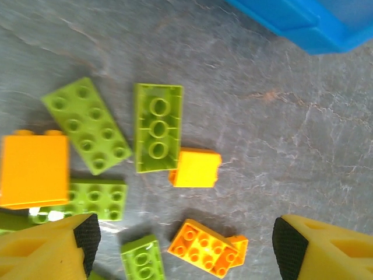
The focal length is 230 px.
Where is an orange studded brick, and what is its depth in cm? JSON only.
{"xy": [205, 248], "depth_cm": 21.0}
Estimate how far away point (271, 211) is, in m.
0.270
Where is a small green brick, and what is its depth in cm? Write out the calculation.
Location: (143, 259)
Endpoints: (123, 264), (161, 256)
Span in pixels = sqrt((161 - 123)**2 + (264 - 256)**2) = 39 px
True span ~ 3.3 cm
Distance = focal length * true span / span in pixels = 230 * 3.3 / 39 = 19.5 cm
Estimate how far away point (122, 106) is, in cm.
17.3
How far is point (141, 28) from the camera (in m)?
0.165
